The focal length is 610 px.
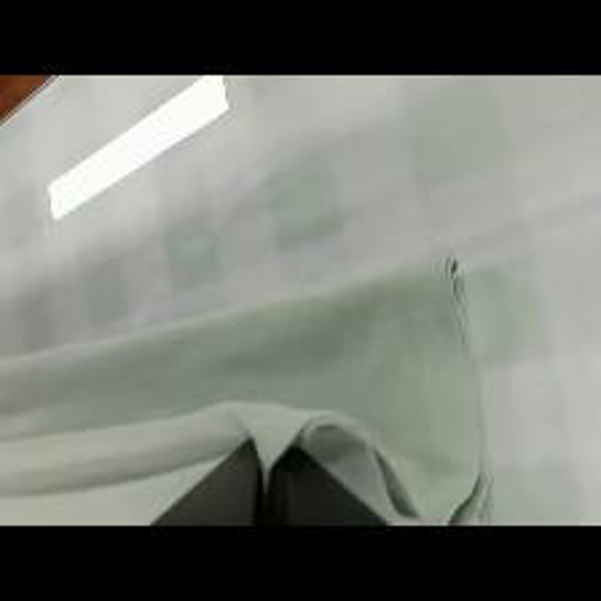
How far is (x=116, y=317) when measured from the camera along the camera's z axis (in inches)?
15.20

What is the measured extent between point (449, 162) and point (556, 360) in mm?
93

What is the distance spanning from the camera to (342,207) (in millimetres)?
291

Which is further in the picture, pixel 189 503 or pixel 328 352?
pixel 328 352

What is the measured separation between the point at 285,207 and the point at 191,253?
67mm

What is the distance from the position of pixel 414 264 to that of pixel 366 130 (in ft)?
0.223

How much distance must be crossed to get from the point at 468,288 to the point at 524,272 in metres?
0.023

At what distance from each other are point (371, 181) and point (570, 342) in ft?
0.363

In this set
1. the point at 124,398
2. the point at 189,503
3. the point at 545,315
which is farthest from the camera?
the point at 124,398

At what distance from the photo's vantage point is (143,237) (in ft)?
1.222

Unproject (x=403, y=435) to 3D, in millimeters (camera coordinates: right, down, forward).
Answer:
(61, 44, 264)

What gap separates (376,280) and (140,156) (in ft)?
0.593

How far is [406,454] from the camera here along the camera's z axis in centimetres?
26.3

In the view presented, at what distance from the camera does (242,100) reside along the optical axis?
1.077 feet

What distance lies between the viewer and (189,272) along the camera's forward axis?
350 mm

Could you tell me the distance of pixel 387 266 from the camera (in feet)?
0.902

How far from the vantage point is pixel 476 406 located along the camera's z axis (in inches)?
9.84

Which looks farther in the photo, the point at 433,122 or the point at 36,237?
the point at 36,237

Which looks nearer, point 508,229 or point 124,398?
point 508,229

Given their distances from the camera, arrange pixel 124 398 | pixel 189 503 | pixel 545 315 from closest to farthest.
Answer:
pixel 189 503, pixel 545 315, pixel 124 398

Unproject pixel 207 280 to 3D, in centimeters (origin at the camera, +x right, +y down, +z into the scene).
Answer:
(-2.9, -3.0, 34.2)

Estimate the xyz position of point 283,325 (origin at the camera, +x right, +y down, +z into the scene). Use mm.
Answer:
(11, -4, 298)

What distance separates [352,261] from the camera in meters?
0.286
